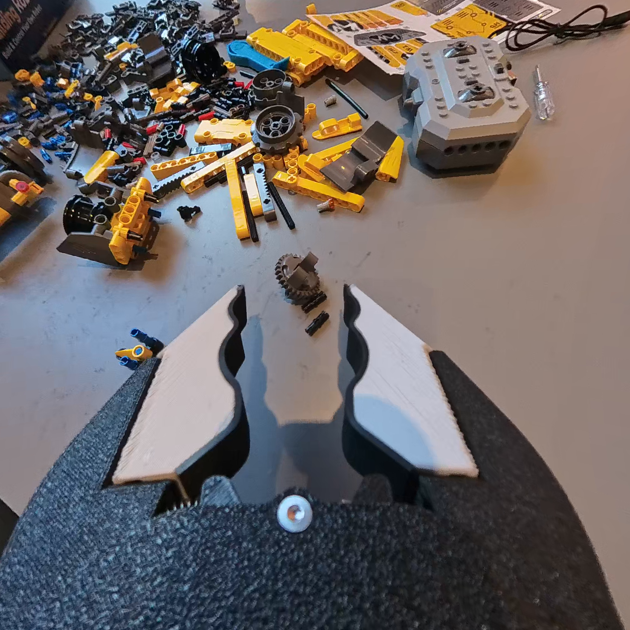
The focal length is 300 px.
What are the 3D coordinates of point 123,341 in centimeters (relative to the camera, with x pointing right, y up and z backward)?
(-12.1, -1.7, -18.4)

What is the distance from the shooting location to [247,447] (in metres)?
0.075

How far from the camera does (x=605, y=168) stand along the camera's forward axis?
20.9 centimetres

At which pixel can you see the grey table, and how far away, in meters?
(484, 310), 0.174 meters

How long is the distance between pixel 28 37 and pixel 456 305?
0.564 metres

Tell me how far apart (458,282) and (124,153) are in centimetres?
27.8

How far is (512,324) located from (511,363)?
0.074ft

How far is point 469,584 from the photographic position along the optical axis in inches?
1.76

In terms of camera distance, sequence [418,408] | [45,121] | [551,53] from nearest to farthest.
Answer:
1. [418,408]
2. [551,53]
3. [45,121]

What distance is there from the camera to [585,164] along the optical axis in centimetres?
21.2

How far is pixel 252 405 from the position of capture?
0.161m

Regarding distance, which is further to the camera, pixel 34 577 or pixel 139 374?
pixel 139 374

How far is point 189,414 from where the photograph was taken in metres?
0.072

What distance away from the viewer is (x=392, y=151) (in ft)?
0.733

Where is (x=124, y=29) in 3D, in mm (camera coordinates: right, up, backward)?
(-221, 328, -341)

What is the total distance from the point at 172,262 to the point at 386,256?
145 mm

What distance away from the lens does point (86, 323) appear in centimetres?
19.2

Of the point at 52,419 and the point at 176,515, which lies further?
the point at 52,419
